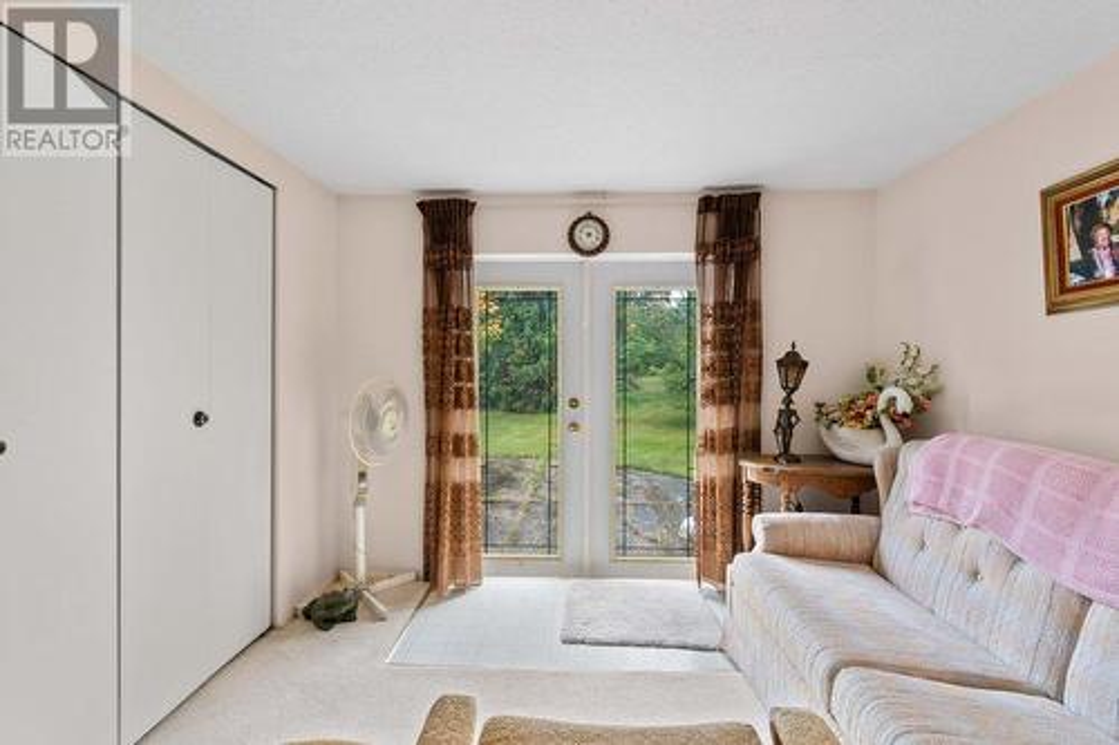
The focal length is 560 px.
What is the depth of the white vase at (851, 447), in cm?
287.3
